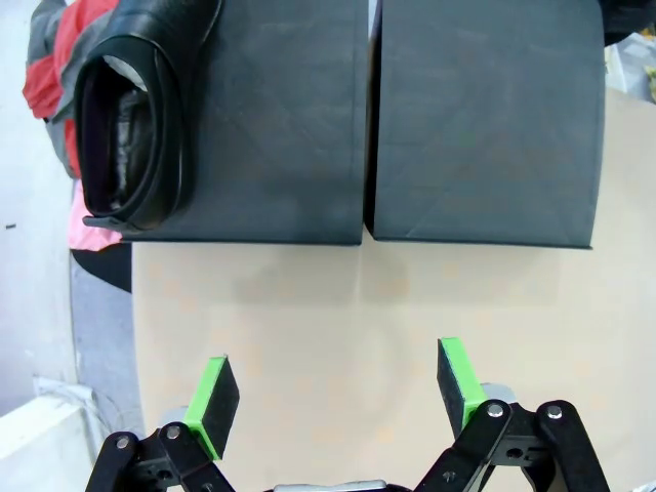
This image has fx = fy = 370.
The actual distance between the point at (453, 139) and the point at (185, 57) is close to 20.7 cm.
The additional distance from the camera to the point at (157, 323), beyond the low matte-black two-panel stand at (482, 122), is 9.5 cm.
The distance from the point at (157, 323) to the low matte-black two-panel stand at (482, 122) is 36.8 cm.
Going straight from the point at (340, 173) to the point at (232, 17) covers 15.8 cm.
